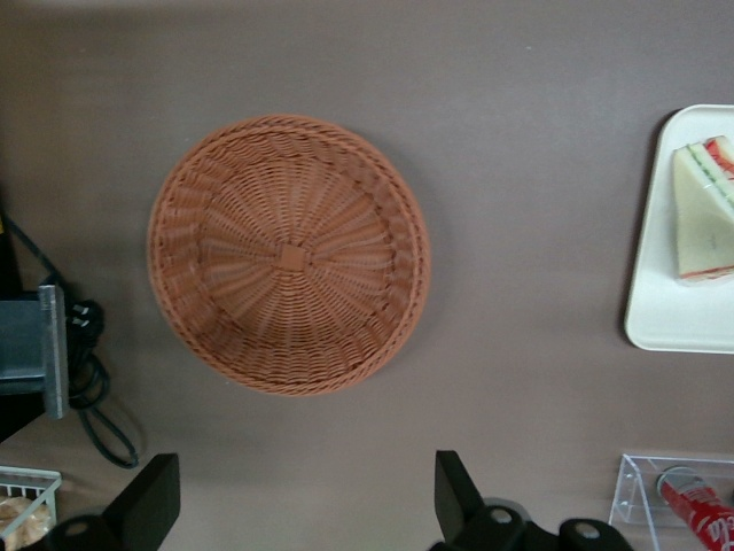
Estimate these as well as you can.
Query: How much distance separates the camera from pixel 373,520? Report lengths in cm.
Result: approx. 59.1cm
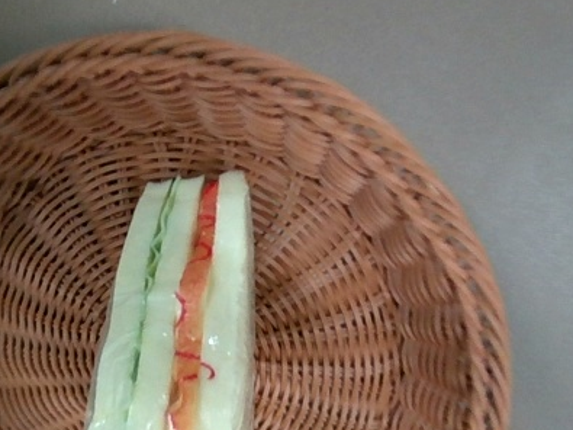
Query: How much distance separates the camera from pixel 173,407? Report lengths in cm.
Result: approx. 18.1cm
